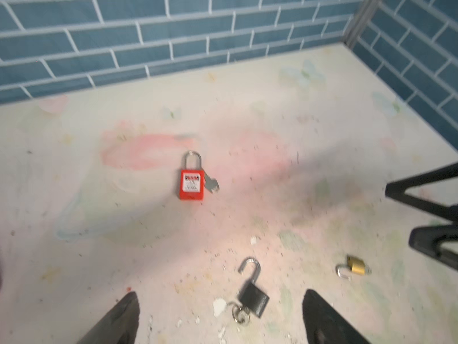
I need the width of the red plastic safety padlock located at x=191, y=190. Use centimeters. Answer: About 3.8 cm
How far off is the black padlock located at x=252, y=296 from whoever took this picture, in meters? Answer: About 0.262 m
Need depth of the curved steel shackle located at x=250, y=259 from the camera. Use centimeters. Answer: About 29.3 cm
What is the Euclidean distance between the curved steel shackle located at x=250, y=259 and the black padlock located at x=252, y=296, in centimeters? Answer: About 4.7 cm
